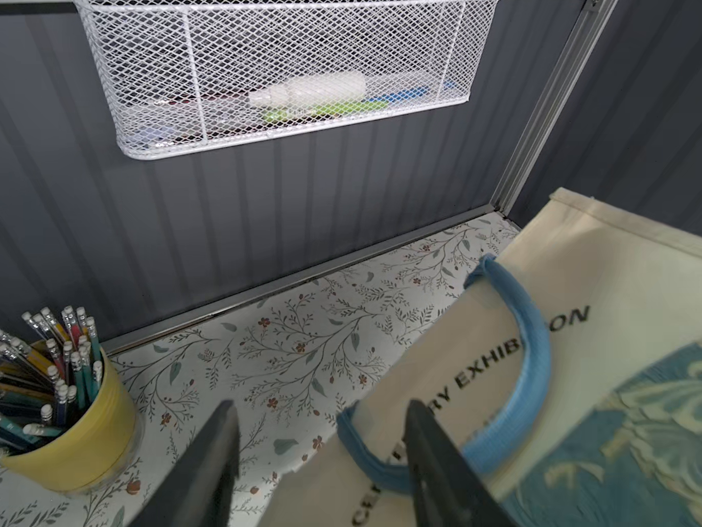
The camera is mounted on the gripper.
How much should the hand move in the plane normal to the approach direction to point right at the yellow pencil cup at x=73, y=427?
left 226 mm, down 212 mm
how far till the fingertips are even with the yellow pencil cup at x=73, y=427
140 mm
